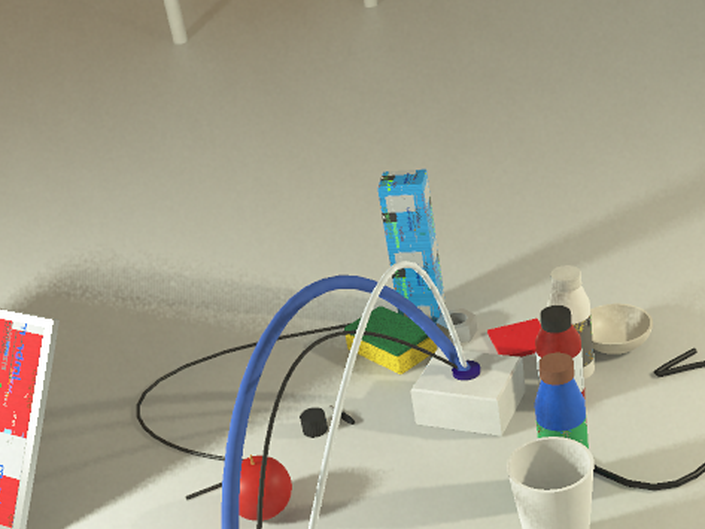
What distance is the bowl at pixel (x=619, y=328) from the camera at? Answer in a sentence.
That's 1.32 m.
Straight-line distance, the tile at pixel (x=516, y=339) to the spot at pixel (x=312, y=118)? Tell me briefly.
Roughly 0.77 m in a straight line.
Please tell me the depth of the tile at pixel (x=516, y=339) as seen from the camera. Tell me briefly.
Maybe 1.34 m.
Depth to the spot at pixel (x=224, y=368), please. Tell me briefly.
1.39 m, roughly.
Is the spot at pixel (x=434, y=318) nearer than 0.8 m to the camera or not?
no
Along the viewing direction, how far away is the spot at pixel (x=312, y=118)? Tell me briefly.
About 2.00 m.
